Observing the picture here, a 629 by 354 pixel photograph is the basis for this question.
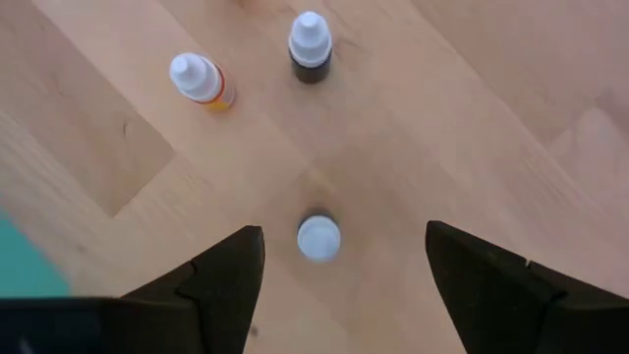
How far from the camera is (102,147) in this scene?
0.160m

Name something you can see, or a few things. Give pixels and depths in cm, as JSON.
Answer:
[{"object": "orange-labelled bottle", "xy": [201, 81], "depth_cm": 12.2}, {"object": "dark bottle", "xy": [310, 45], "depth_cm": 12.2}]

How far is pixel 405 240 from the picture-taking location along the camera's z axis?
15.6cm

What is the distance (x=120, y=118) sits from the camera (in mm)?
160

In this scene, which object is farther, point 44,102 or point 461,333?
point 44,102

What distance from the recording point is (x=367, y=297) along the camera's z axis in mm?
156

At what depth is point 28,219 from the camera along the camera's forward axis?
160 mm

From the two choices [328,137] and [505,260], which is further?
[328,137]

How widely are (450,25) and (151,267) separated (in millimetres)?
192

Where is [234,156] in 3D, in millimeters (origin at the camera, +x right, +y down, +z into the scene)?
(-41, -11, 159)

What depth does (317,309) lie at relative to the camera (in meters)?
0.157

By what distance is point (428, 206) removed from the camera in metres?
0.156

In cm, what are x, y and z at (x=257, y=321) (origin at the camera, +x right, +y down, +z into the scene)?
(-2.9, 7.1, 15.7)

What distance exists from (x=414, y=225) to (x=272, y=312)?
0.269 feet

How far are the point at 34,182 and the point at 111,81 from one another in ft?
0.212

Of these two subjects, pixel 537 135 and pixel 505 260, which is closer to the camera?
pixel 505 260

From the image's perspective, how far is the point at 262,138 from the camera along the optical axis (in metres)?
0.158

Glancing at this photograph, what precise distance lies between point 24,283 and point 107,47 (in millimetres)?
127
